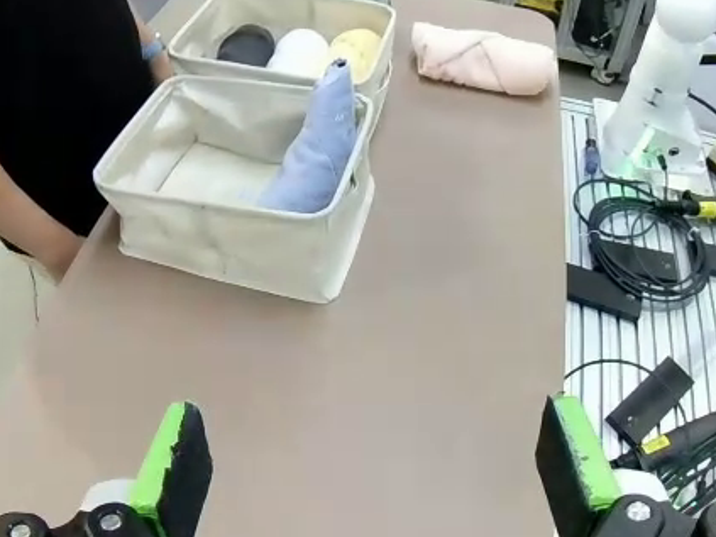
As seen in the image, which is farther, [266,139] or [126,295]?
[266,139]

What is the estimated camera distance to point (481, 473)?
57.6cm

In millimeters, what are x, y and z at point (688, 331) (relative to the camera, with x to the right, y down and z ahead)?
(516, 101, 862)

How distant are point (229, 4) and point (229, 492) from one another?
0.71 metres

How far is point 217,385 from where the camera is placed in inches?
24.43

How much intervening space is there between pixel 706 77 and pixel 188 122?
2206 millimetres

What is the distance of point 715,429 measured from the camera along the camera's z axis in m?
0.72

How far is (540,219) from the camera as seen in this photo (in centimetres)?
78.7

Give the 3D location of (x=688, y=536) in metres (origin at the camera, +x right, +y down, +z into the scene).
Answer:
(0.062, 0.051, 0.097)

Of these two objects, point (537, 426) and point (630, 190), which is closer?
point (537, 426)

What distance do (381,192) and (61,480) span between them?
524 mm

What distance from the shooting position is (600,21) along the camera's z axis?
8.261 feet

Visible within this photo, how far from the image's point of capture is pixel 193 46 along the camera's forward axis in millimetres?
827

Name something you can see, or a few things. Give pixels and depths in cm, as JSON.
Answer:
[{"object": "pink towel", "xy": [483, 58], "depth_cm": 91.8}]

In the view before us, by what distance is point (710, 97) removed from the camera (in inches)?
86.63

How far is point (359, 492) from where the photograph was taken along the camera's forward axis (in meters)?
0.56

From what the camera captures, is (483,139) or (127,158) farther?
(483,139)

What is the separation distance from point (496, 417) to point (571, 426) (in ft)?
1.67
